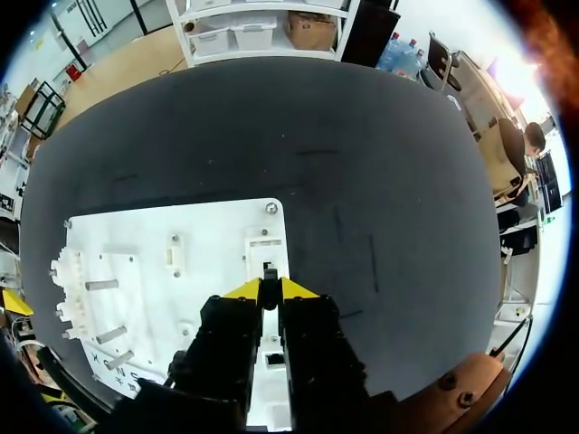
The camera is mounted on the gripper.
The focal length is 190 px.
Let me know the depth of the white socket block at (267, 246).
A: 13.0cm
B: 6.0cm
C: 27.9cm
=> A
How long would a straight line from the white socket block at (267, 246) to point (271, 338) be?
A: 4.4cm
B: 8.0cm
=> B
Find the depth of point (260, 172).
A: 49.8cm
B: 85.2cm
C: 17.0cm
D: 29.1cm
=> C
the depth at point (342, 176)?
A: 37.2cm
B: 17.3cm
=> B
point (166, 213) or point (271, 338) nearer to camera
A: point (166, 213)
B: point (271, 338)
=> B
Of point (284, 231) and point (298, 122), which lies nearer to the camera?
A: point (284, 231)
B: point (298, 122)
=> A
